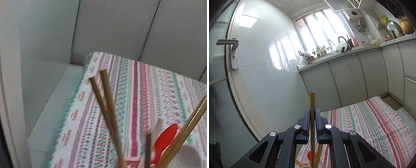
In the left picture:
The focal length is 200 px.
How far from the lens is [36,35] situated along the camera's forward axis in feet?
2.041

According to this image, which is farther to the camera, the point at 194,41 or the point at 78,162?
the point at 194,41

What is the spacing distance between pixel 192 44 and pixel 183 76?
43.7cm

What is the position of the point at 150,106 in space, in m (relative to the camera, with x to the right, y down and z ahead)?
(0.128, 0.059, 0.533)

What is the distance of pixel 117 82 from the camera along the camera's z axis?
1.945ft

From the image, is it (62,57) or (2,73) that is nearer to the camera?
(2,73)

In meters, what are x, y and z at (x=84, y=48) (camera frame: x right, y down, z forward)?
(-0.112, -0.217, 1.195)

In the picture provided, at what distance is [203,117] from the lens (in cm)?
55.7

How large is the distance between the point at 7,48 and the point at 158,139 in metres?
0.223

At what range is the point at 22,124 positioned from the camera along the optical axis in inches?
13.31

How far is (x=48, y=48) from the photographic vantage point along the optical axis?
0.783 metres

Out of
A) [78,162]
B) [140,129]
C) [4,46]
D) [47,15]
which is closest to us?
[4,46]

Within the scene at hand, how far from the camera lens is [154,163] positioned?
23.8cm

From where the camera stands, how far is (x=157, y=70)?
716mm

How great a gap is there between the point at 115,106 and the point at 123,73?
17.2 centimetres

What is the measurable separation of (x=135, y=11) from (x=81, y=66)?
482mm

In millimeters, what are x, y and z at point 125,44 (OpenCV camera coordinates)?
(124, -233, 1141)

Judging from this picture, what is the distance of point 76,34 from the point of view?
115.3 cm

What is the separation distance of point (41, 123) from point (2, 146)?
22.67 inches

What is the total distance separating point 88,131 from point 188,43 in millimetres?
907

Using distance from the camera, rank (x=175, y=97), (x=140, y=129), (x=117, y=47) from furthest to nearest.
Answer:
1. (x=117, y=47)
2. (x=175, y=97)
3. (x=140, y=129)

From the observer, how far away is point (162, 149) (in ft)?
0.777

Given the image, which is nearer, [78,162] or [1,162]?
[1,162]
